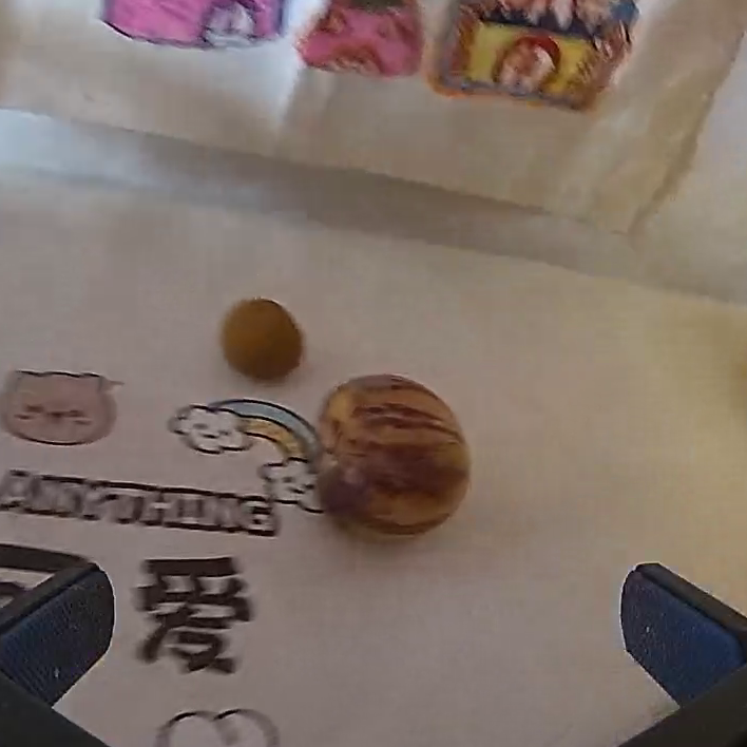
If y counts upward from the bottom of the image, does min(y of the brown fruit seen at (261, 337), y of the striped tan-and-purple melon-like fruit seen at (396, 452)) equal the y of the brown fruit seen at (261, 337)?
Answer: No
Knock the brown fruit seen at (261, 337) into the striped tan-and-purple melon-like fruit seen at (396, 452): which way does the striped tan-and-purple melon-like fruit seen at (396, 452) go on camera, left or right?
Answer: Right
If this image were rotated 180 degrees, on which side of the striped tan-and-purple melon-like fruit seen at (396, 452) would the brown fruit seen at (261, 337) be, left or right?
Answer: Right
